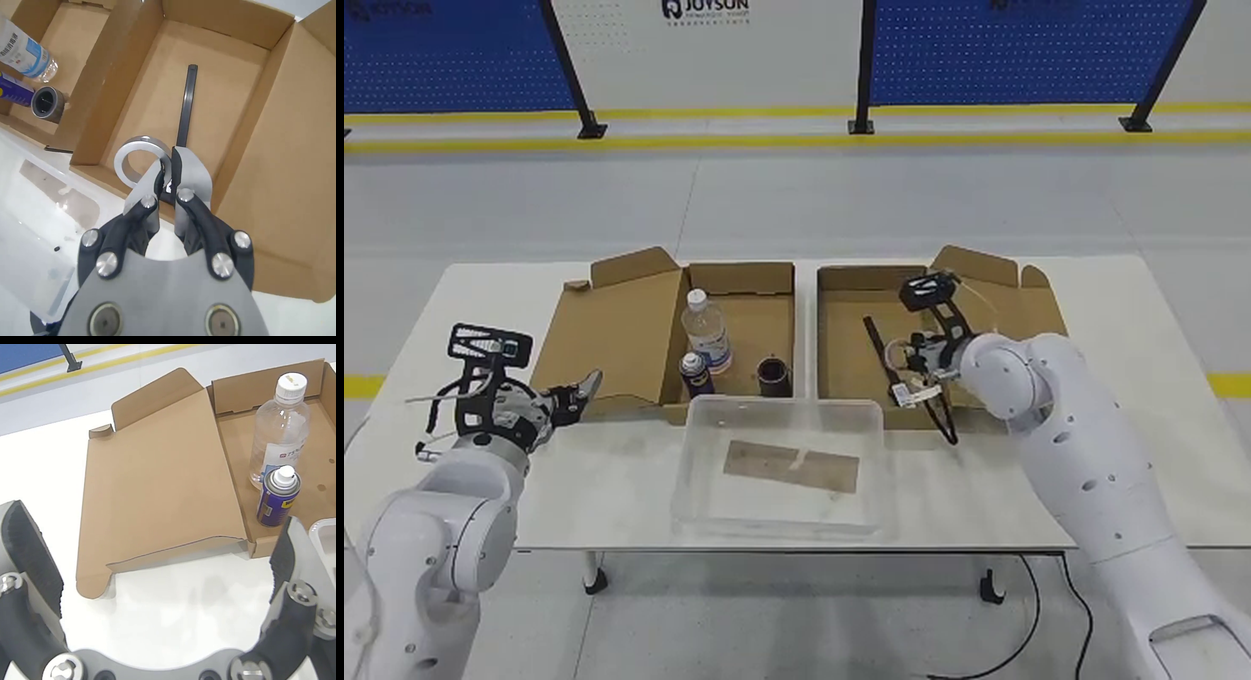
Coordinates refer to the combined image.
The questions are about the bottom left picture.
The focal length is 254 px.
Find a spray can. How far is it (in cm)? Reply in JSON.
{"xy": [280, 496], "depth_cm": 30.8}
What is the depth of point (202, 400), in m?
0.457
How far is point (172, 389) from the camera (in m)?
0.479
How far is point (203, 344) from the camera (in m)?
2.052
